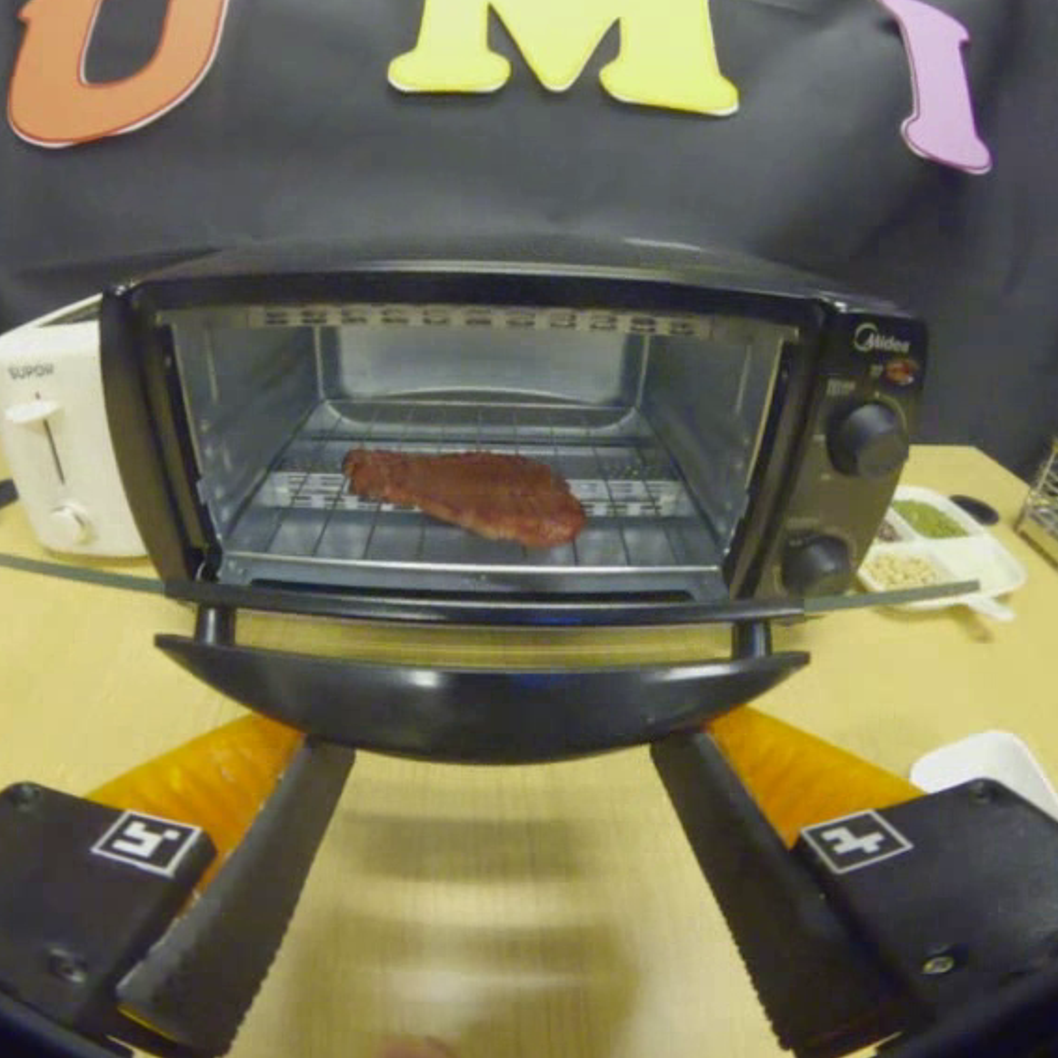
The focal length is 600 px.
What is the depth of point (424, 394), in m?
0.452
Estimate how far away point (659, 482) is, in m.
0.352
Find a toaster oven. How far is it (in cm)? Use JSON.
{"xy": [512, 431], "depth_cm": 42.2}
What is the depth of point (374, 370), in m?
0.445
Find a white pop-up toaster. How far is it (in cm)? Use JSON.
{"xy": [51, 441], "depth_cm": 27.1}
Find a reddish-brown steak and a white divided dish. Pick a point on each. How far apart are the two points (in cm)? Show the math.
Reddish-brown steak: pixel (469, 497), depth: about 29.7 cm
White divided dish: pixel (939, 549), depth: about 34.4 cm
Difference across the image: about 33.3 cm
Depth difference = 34.4 - 29.7 = 4.7 cm
Distance = sqrt(difference across the image^2 + depth difference^2) = sqrt(33.3^2 + 4.7^2) = 33.6 cm
